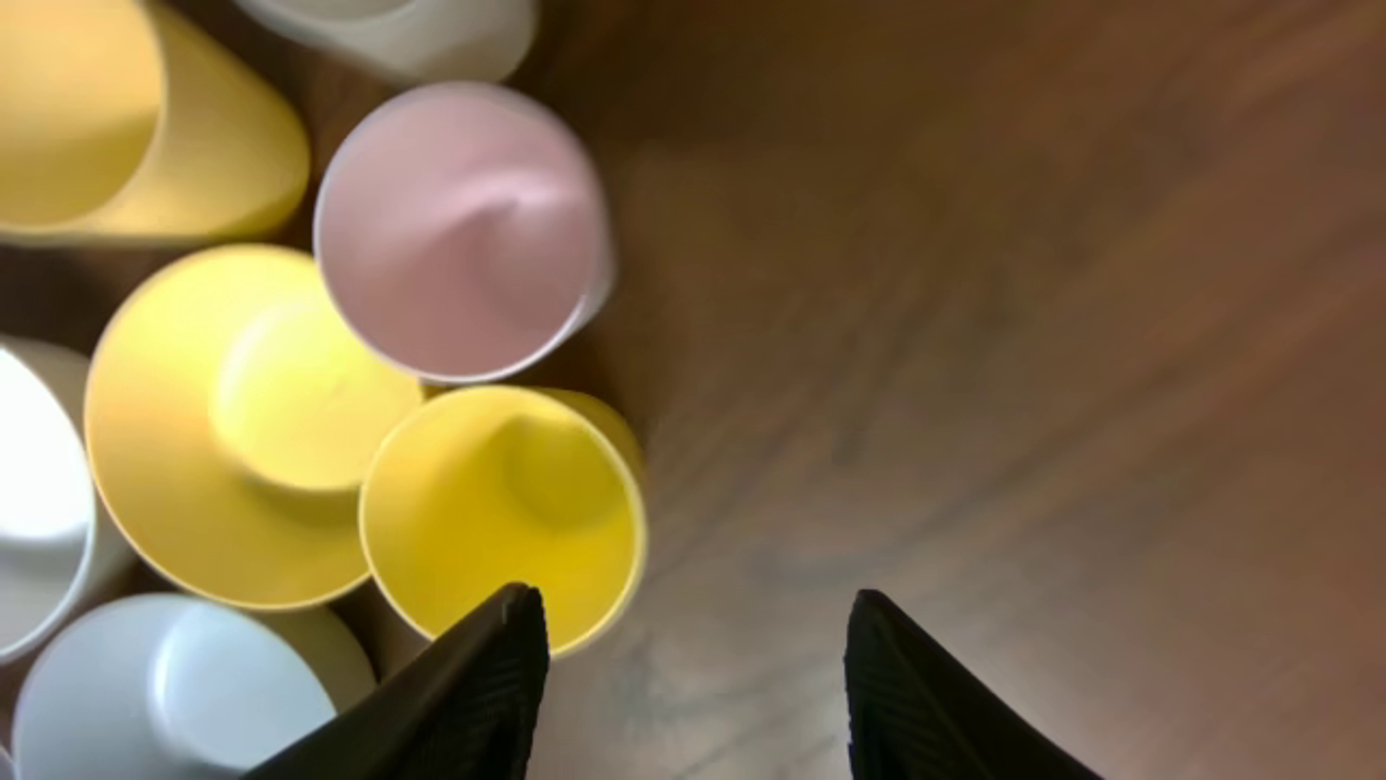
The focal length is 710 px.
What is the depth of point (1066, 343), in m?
0.255
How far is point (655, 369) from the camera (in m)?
0.264
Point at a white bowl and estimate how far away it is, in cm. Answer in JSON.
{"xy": [46, 581], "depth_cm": 28.0}
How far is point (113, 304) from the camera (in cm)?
27.6
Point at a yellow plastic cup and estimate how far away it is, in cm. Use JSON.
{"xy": [146, 163], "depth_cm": 18.5}
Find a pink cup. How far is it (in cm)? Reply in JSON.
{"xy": [460, 219], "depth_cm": 24.3}
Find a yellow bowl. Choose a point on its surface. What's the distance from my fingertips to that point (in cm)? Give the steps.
Where the fingertips would meet: pixel (685, 645), depth ≈ 9.5 cm
Yellow bowl: pixel (247, 404), depth ≈ 27.5 cm
Forward = object depth - fingertip depth = 27.5 - 9.5 = 18.0 cm
Right of the fingertips ≈ -17.3 cm
Down from the fingertips ≈ -2.8 cm
Total distance = sqrt(forward^2 + right^2 + down^2) = sqrt(18.0^2 + (-17.3)^2 + (-2.8)^2) = 25.1 cm
